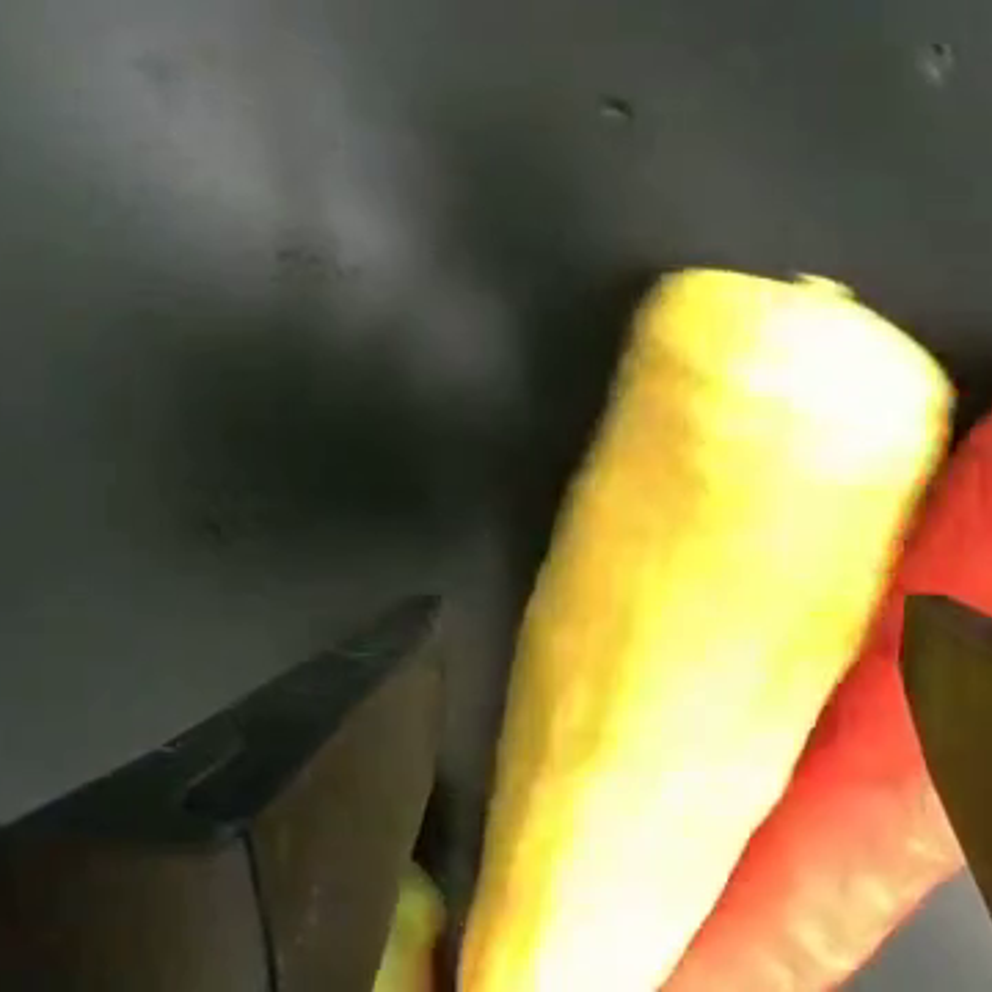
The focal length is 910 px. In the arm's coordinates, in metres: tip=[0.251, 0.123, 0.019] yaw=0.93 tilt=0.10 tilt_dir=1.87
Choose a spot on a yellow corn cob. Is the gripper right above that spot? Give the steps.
Yellow corn cob: at (772, 431)
Going straight down, the gripper lands at: (699, 642)
Offset right in the picture ≈ 0.007 m
Offset up in the picture ≈ 0.025 m
Picture right, in the arm's axes = (cos(yaw), sin(yaw)) = (cos(0.93), sin(0.93)) = (0.598, 0.802)
Picture up, in the arm's axes = (-sin(yaw), cos(yaw)) = (-0.802, 0.598)
Move = offset right × picture right + offset up × picture up = 0.007 × (0.598, 0.802) + 0.025 × (-0.802, 0.598) = (-0.016, 0.021) m
Goal = tip + move = (0.251, 0.123) + (-0.016, 0.021) = (0.235, 0.144) m
Length of the move = √((-0.016)² + 0.021²) = 0.026 m
Lined up (within 0.02 m)? 0.026 ≥ 0.02, so no
